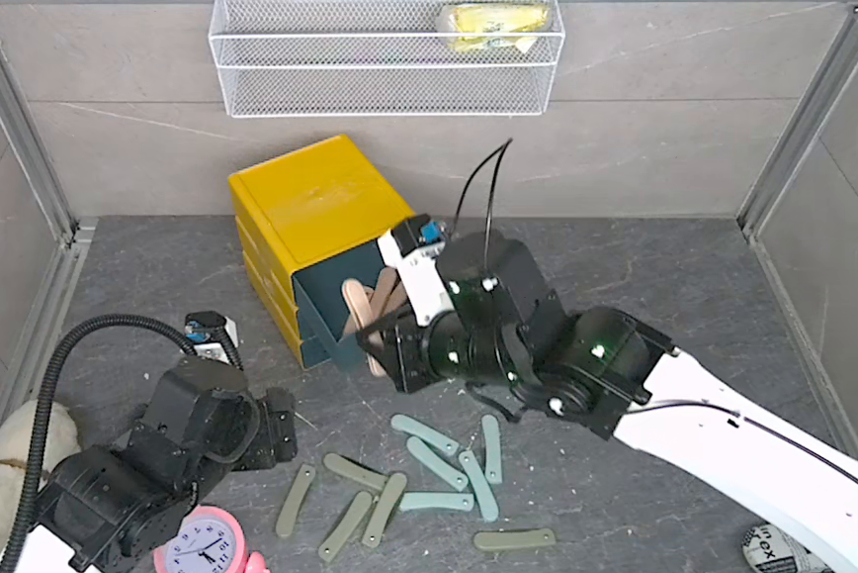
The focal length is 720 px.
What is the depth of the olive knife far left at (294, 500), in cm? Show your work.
Opposite edges: (280, 536), (308, 463)
True span ≈ 9.6 cm
Span in the image = √((308 - 280)² + (536 - 463)²) = 78 px
Distance from the camera = focal length × true span / span in the image = 720 × 9.6 / 78 = 88.6 cm
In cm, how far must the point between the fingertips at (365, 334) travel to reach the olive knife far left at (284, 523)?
32.2
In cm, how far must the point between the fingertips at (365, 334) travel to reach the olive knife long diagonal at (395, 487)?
29.6
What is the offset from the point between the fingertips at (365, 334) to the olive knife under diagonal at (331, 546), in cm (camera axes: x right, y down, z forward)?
-4.2, 27.0, 16.4
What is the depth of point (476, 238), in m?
0.550
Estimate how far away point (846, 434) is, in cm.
103.8
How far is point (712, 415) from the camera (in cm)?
46.8
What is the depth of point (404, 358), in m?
0.611
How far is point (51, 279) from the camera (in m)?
1.223
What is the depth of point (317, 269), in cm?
87.8
